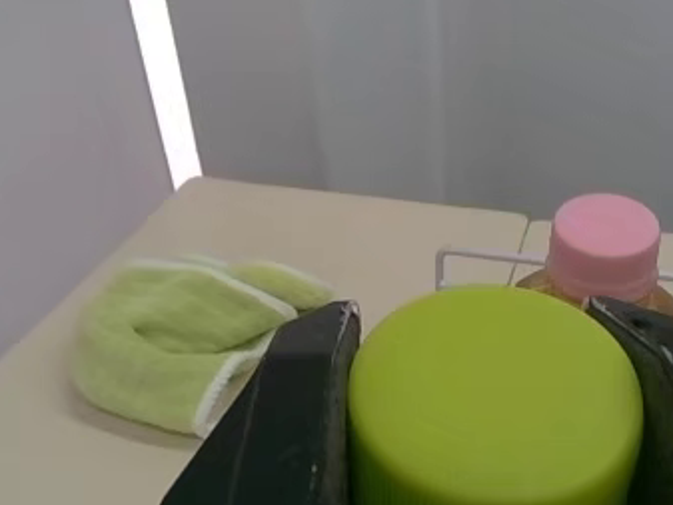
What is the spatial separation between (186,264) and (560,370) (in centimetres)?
56.6

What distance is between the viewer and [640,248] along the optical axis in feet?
0.651

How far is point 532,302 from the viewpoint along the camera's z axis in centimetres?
8.8

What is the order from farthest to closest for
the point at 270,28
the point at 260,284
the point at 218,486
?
the point at 270,28
the point at 260,284
the point at 218,486

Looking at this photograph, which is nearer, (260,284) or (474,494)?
(474,494)

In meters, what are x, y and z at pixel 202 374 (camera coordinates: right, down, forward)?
(-0.091, 0.084, 0.551)

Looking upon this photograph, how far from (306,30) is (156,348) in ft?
1.446

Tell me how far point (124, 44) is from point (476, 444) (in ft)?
2.800

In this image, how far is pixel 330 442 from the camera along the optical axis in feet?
0.227

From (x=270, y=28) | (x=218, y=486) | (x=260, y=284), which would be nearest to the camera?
(x=218, y=486)

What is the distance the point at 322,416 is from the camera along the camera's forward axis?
7.0 cm

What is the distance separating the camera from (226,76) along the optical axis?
3.095 feet

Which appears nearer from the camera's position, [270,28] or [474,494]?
[474,494]

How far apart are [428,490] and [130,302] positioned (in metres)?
0.558

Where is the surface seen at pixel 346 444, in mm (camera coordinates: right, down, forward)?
(1, 19, 79)

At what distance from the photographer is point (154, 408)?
544 mm

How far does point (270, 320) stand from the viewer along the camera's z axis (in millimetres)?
609

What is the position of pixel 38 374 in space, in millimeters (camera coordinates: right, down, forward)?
(-243, 101, 666)

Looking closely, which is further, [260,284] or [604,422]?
[260,284]

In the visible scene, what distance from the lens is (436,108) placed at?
101.5cm

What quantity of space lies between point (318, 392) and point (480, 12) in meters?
0.918

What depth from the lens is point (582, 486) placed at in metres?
0.069
